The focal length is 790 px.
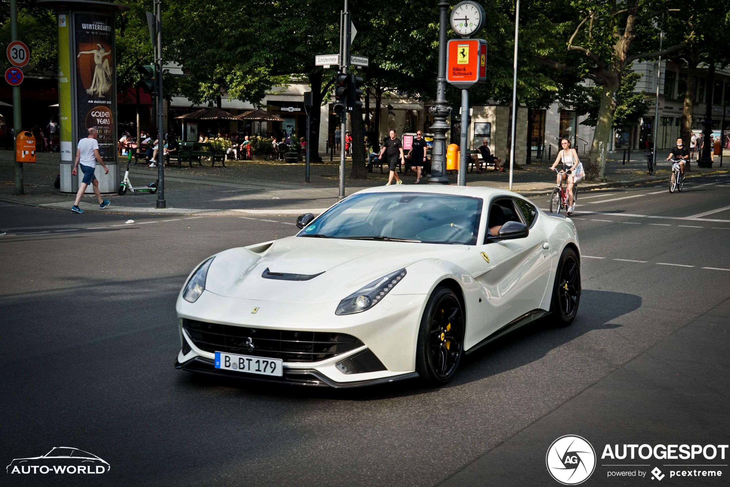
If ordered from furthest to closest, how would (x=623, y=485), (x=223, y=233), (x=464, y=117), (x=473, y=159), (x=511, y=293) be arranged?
(x=473, y=159), (x=464, y=117), (x=223, y=233), (x=511, y=293), (x=623, y=485)

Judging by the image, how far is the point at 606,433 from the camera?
4.47 meters

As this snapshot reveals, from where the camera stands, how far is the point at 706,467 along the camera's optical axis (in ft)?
13.3

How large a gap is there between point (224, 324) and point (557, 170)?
14.9 metres

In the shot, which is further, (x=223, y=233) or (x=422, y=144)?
(x=422, y=144)

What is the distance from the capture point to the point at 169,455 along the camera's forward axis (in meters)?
4.04

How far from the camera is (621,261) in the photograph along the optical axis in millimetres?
11500

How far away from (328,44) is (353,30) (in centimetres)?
912

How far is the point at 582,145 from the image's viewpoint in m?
67.1

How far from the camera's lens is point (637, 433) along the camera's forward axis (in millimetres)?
4473

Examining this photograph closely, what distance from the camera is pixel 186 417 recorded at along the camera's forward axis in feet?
15.1

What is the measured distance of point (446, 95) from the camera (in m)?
34.2

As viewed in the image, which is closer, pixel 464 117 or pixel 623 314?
pixel 623 314

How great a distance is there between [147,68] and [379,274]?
15.7 meters

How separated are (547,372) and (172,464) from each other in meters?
2.91

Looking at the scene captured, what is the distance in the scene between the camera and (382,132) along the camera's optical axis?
62.4 meters

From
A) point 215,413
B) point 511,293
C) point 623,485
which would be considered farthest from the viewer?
point 511,293

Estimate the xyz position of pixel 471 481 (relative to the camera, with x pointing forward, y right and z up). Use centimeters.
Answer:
(376, 51, -113)

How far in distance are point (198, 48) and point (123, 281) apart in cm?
2427

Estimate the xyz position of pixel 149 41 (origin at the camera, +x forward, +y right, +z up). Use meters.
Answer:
(35.84, -9.76, 9.10)

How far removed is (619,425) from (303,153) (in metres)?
39.4

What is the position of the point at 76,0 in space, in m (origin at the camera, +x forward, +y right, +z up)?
(20.58, -7.47, 6.29)

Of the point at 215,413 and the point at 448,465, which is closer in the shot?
the point at 448,465
